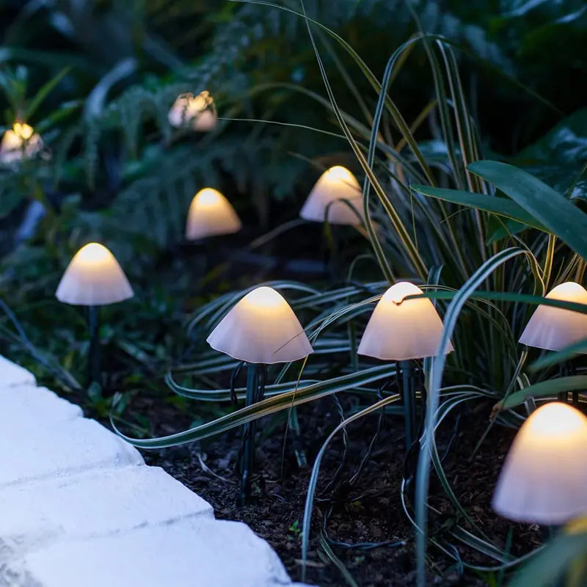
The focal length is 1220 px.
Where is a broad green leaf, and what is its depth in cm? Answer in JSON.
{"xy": [482, 203], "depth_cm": 63.6}
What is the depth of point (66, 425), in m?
0.720
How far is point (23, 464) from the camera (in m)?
0.669
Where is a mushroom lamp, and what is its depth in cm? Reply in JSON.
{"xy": [258, 349], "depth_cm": 61.6}
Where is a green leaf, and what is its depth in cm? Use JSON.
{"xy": [266, 406], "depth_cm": 64.9}
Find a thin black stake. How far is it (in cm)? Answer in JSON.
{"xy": [249, 430], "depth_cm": 66.0}
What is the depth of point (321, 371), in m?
0.784
